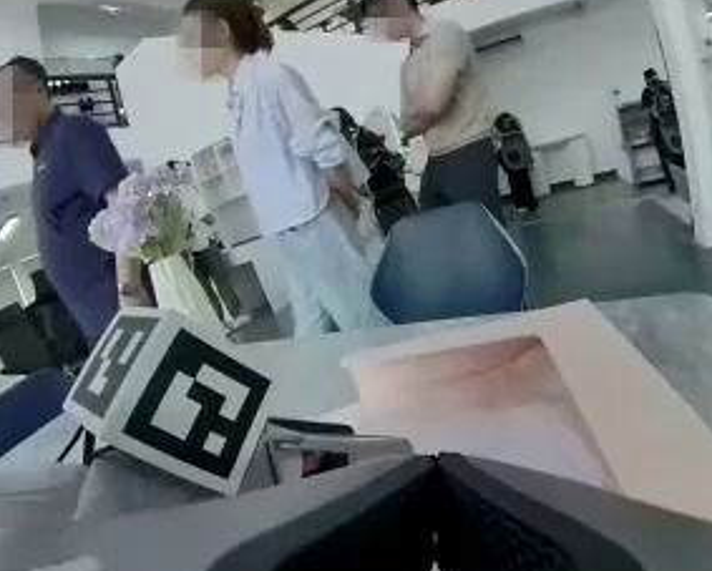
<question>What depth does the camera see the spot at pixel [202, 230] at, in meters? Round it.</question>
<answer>3.5</answer>
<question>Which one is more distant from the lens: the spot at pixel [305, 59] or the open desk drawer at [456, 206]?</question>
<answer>Not in this picture</answer>
